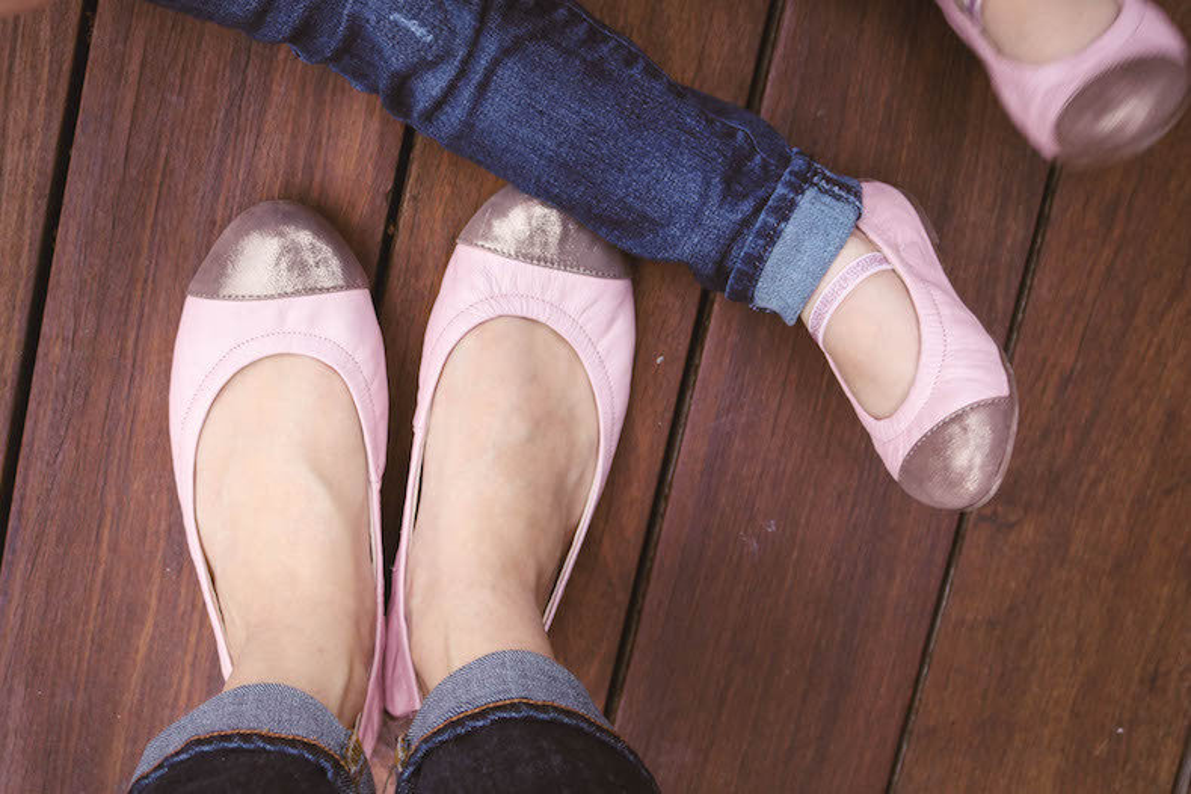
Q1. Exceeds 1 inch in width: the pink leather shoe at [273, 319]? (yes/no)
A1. Yes

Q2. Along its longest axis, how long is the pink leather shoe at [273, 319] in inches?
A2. 9.3

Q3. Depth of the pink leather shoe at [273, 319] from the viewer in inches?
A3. 17.4

